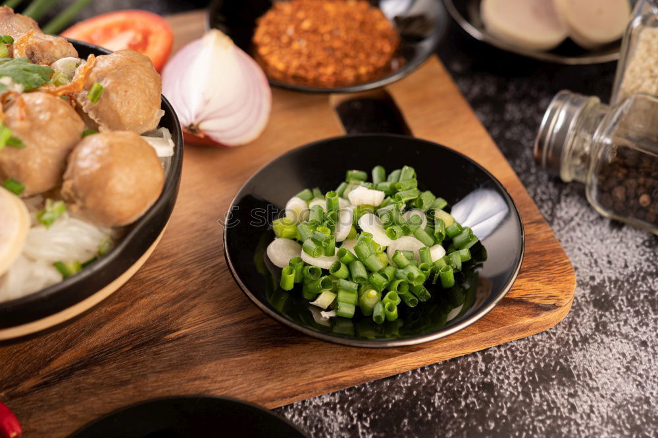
the jar metal lid at <558, 130> distance from lens ... 450 mm.
range to the spot at pixel <211, 271> ... 417 mm.
the sliced white onion at <218, 91> depth (from camera) ... 457 mm.
farther one between the fried meatball at <112, 178> and the sliced tomato at <127, 33> ... The sliced tomato.
the spot at pixel <106, 338> compared to the spot at pixel <425, 90>, nearer ... The spot at pixel <106, 338>.
more remote of the spot at pixel <90, 149> and the black ceramic bowl at <329, 176> ... The black ceramic bowl at <329, 176>.
